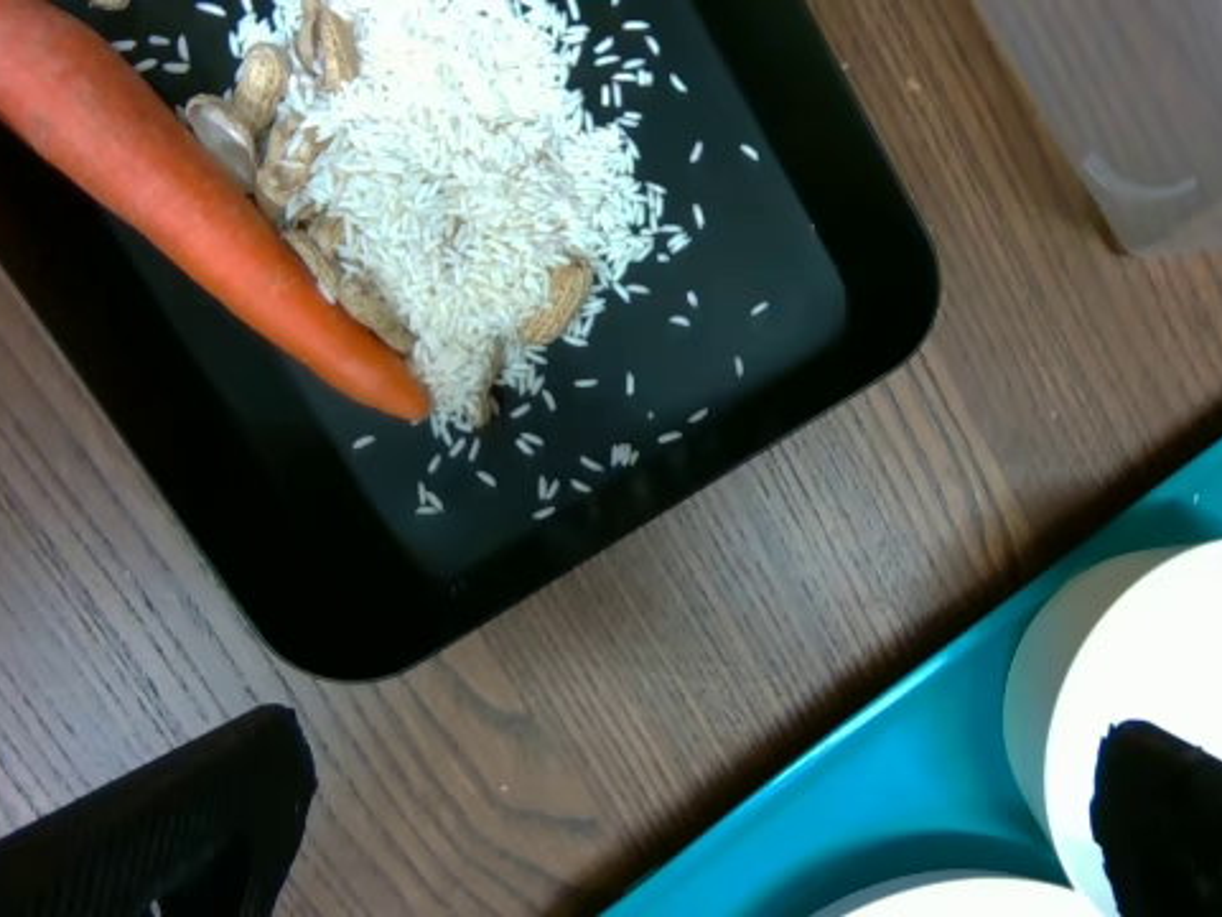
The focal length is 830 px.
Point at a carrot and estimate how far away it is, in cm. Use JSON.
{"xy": [44, 72], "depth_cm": 18.0}
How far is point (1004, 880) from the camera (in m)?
0.240
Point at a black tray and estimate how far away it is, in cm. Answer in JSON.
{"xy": [365, 582], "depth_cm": 22.6}
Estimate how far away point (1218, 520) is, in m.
0.267
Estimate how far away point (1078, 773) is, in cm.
22.1
